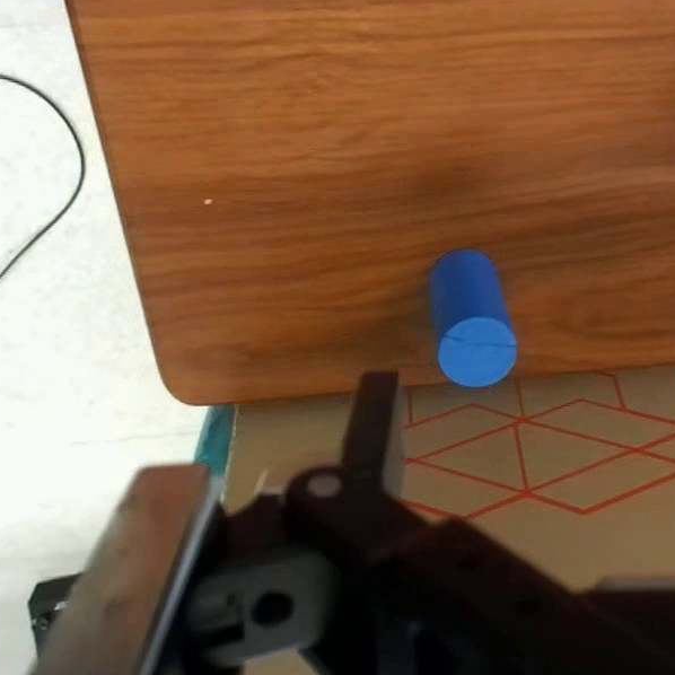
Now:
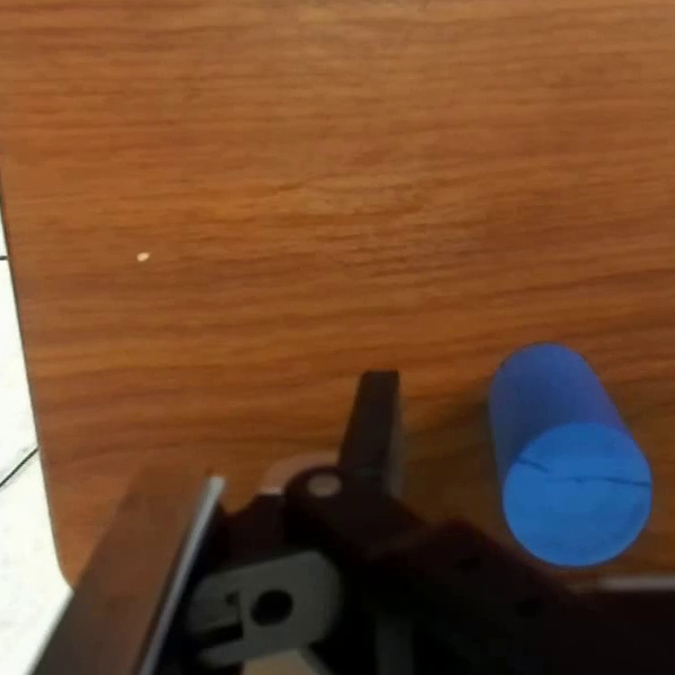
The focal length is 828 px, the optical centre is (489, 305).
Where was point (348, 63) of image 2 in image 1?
[334, 80]
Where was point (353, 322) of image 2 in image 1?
[343, 238]
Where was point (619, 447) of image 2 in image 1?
[498, 329]
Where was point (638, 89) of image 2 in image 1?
[520, 94]
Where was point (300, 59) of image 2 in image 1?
[303, 77]
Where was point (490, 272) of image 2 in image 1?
[428, 207]
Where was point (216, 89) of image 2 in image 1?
[249, 96]
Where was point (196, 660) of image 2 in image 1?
on the gripper
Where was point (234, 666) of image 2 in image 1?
on the gripper
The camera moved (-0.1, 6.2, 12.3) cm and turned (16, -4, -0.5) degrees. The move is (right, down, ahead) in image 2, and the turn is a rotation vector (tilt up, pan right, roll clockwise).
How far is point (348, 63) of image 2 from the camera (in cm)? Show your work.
Match in image 1: (334, 80)
Lens distortion: small
Without the rotation = (334, 80) rotated by (-16, 4, 0.5) degrees = (399, 317)
Disparity in y = 317 - 63 = 254 px
Pixels from centre = 317 - 305 = 12 px
Depth = (focal length * move down - pixels from centre * move ahead) / disparity = (828 * 6.2 - 12 * 12.3) / 254 = (5133.6 - 147.6) / 254 = 4986 / 254 = 19.6 cm
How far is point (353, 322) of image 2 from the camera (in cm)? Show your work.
Match in image 1: (343, 238)
Lens distortion: small
Without the rotation = (343, 238) rotated by (-16, 4, 0.5) degrees = (400, 470)
Disparity in y = 470 - 322 = 148 px
Pixels from centre = 470 - 305 = 165 px
Depth = (focal length * move down - pixels from centre * move ahead) / disparity = (828 * 6.2 - 165 * 12.3) / 148 = (5133.6 - 2029.5) / 148 = 3104.1 / 148 = 21.0 cm
